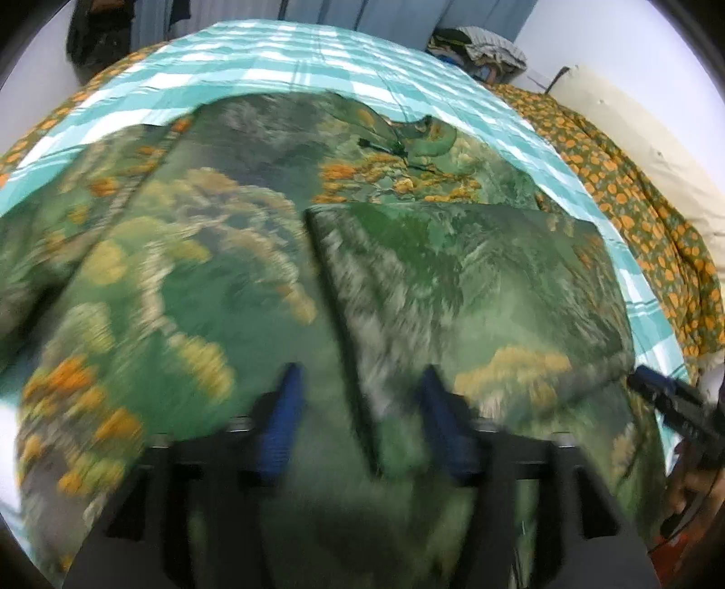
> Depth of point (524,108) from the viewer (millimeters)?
874
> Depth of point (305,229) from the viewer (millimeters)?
154
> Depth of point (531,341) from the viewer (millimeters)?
149
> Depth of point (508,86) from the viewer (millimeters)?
1043
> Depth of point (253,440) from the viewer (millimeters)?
70
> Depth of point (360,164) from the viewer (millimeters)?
202
